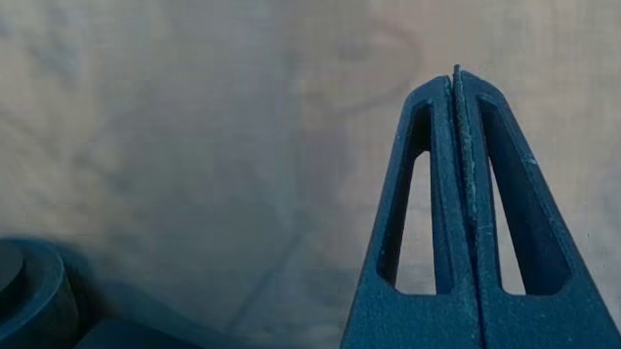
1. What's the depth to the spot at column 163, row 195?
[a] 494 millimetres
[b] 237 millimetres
a
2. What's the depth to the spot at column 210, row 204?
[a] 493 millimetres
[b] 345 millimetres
a
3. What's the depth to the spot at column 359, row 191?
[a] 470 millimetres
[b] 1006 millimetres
a
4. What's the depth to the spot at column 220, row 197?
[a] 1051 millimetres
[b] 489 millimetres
b
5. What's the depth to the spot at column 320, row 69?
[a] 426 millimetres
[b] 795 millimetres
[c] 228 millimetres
a
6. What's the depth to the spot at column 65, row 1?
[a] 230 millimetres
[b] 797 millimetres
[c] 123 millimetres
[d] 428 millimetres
d
